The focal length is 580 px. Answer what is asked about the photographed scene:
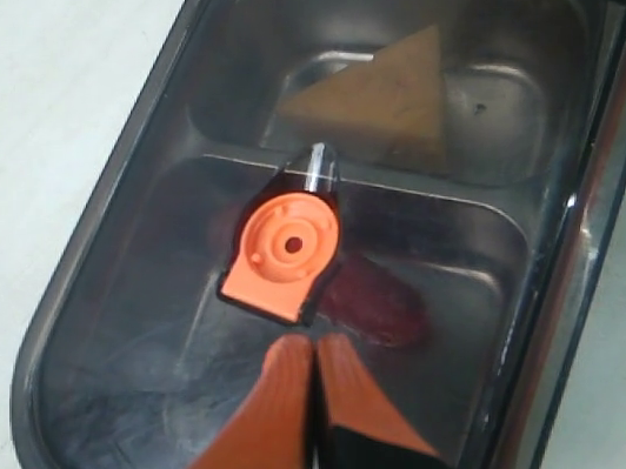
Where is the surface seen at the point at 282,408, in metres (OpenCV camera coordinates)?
(-0.004, 0.026, 0.087)

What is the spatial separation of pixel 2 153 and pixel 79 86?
0.185 feet

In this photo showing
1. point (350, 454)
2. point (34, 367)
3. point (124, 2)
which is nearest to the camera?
point (350, 454)

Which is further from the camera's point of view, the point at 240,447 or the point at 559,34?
the point at 559,34

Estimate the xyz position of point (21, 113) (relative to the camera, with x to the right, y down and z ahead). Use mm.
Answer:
(-164, -68, 327)

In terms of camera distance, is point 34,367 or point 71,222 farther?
point 71,222

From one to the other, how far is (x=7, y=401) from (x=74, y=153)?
125mm

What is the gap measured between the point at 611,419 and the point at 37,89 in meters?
0.32

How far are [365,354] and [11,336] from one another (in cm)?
18.2

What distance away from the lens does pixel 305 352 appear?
107mm

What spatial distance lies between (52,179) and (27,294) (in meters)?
0.06

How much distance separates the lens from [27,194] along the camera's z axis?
30.5 centimetres

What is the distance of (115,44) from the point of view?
32.1 centimetres

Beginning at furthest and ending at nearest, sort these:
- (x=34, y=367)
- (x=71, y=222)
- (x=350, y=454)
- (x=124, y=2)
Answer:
(x=124, y=2) > (x=71, y=222) > (x=34, y=367) > (x=350, y=454)

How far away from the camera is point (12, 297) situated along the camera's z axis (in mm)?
287

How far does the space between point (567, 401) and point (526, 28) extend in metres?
0.14

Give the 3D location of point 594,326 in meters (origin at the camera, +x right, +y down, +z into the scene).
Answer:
(0.102, 0.033, 0.213)

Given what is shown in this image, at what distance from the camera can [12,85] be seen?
0.34m

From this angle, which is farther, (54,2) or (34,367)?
(54,2)

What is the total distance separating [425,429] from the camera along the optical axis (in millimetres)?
192

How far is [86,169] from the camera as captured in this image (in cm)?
29.8

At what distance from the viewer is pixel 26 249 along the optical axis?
0.964ft

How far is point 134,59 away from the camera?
0.31 meters
